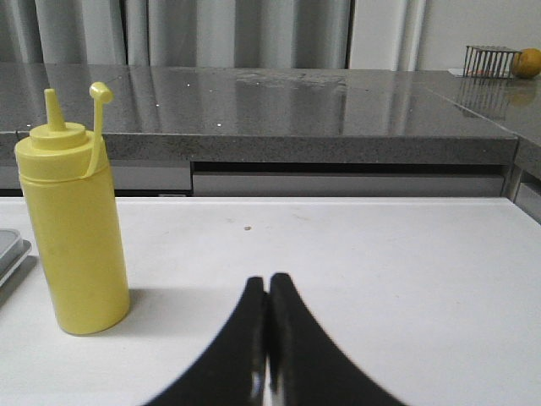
If I drew a straight line from the spot at pixel (148, 196) to the spot at pixel (495, 364), how long would it be in inches? Digits only.
Answer:
18.6
From the spot at pixel (439, 348), how far is the spot at pixel (46, 344) in inches? Digits only.
Answer:
12.8
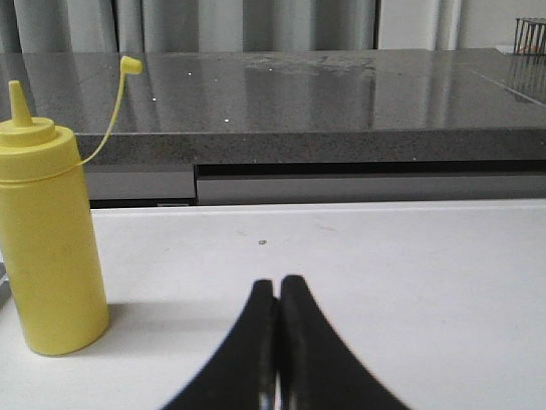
If I drew a straight line from the spot at pixel (26, 8) to the spot at pixel (111, 173), how long would it be in inches? Digits only.
Answer:
28.3
From the spot at pixel (428, 161), how far is the spot at pixel (303, 237) in inches? Digits only.
Answer:
7.2
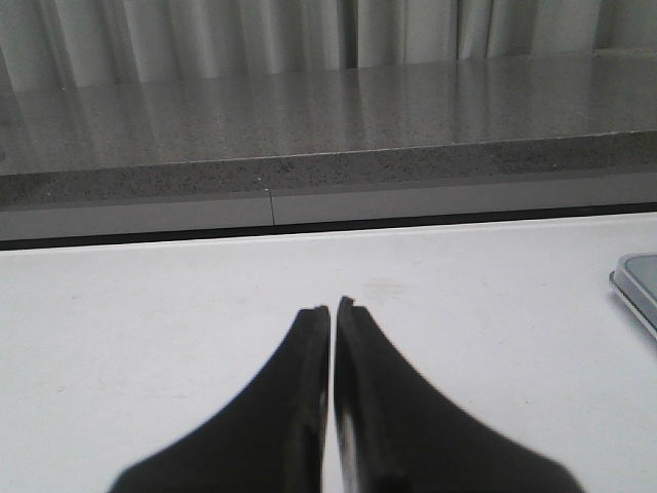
If I drew a straight line from the spot at pixel (519, 27) to the spot at pixel (288, 300), how long would it be in inches? Digits only.
Answer:
36.8
From the spot at pixel (213, 184), how far is the spot at pixel (90, 176) in inches? Digits only.
Answer:
5.4
